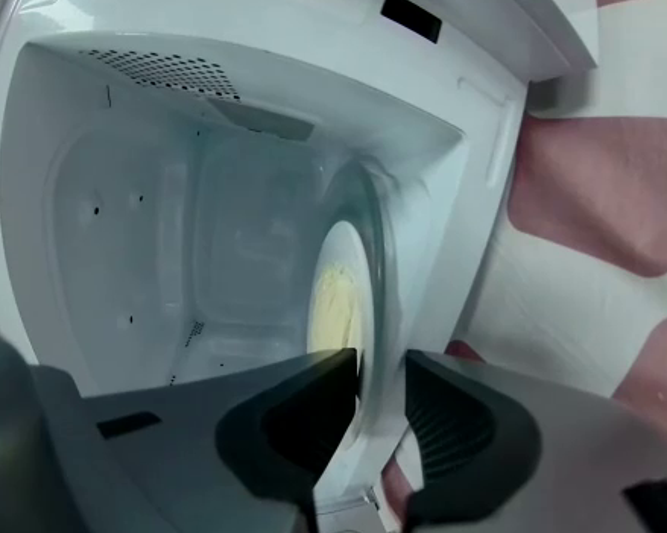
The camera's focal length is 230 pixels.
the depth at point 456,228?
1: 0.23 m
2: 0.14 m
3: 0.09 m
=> 3
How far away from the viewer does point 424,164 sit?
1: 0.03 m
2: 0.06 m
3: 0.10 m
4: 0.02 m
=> 3
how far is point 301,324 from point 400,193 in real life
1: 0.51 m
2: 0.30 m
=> 2
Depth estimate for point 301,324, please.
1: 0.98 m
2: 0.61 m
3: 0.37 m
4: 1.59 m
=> 3
